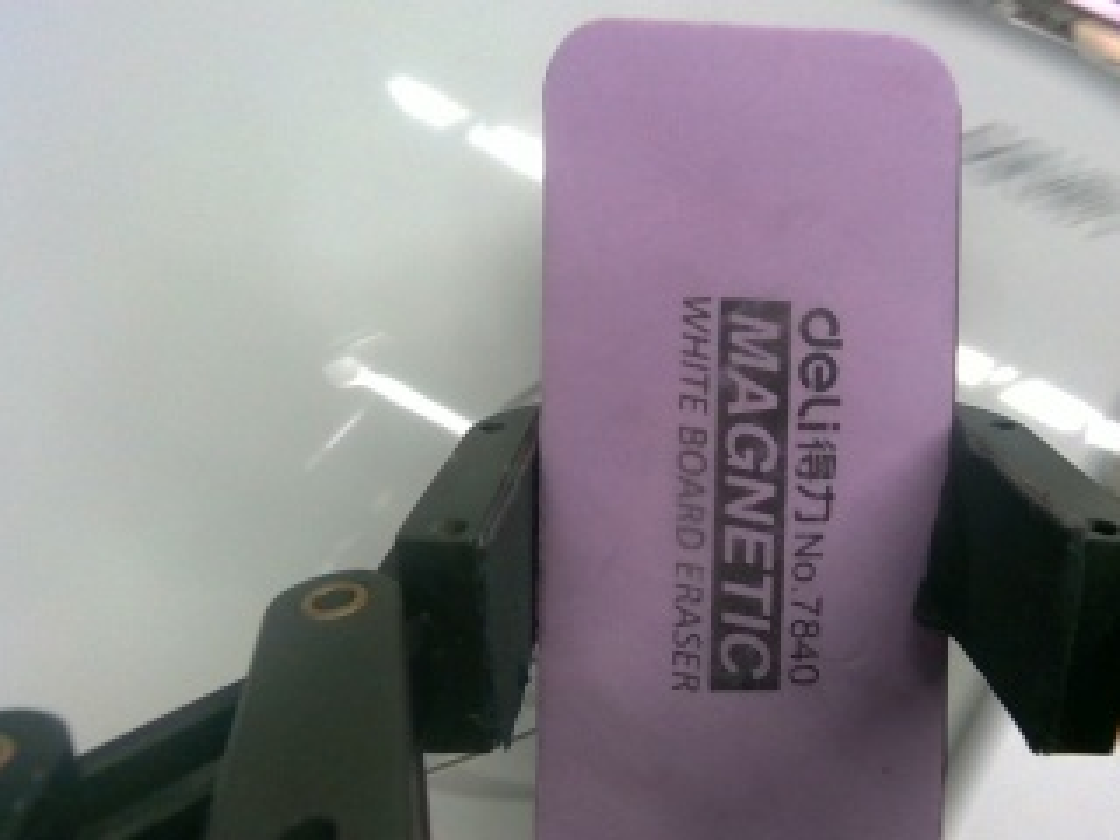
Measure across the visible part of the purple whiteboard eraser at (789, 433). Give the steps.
Physical span ≈ 4.6 cm
Opposite edges: (545, 429), (948, 436)
Apparent span = √((948 − 545)² + (436 − 429)²) = 403 px
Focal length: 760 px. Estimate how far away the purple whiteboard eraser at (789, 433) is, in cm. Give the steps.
Depth = focal length × physical span / apparent span = 760 × 4.6 / 403 = 8.7 cm
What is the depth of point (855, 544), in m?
0.087
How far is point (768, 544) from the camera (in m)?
0.086
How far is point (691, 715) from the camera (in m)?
0.087
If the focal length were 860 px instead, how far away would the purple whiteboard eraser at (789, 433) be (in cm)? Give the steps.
Depth = focal length × physical span / apparent span = 860 × 4.6 / 403 = 9.8 cm
